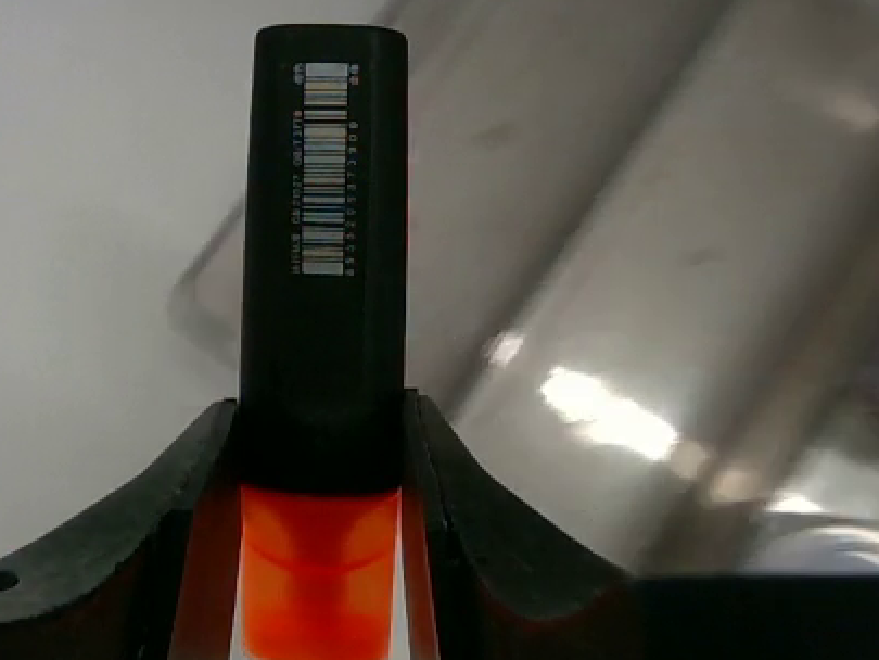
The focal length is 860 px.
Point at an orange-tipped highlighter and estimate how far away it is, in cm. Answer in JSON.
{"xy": [317, 433], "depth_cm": 13.1}
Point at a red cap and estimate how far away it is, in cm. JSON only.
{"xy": [317, 552], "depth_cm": 13.0}
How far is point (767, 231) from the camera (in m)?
0.286
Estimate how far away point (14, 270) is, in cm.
29.9
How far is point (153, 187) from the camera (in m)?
0.302
